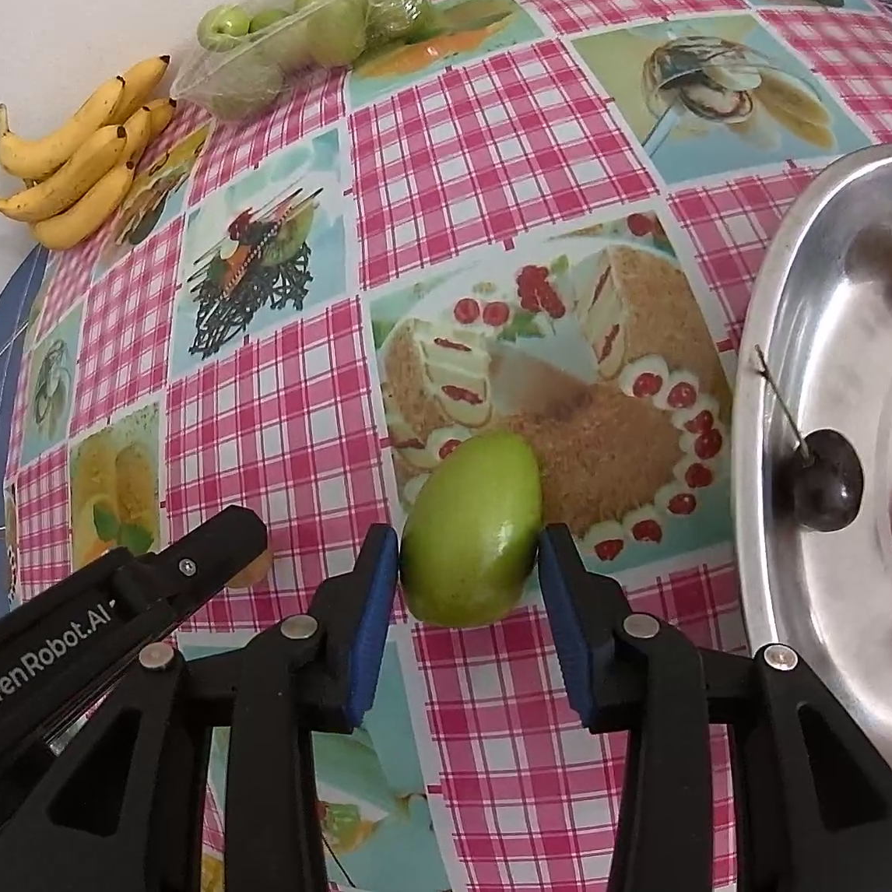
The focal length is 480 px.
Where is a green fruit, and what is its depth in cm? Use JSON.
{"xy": [475, 517], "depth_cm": 11.7}
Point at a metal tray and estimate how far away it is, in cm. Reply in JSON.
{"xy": [805, 588], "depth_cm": 10.5}
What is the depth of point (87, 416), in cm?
24.2
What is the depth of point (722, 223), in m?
0.143
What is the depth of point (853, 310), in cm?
11.8
